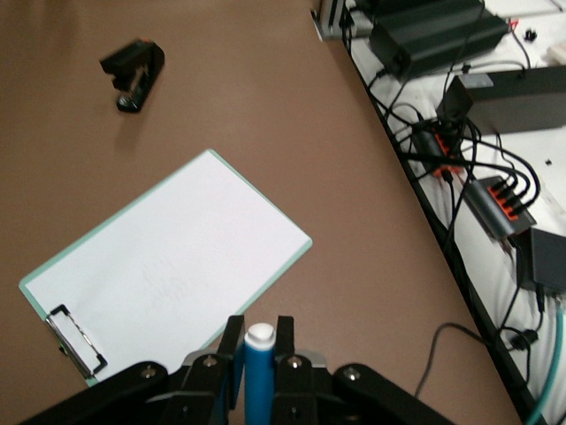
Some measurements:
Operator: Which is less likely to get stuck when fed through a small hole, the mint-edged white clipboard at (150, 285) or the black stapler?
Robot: the black stapler
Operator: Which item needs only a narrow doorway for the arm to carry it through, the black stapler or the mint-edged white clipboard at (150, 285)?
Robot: the black stapler
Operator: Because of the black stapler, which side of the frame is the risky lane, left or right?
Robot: left
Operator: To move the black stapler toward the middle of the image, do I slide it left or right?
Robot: right
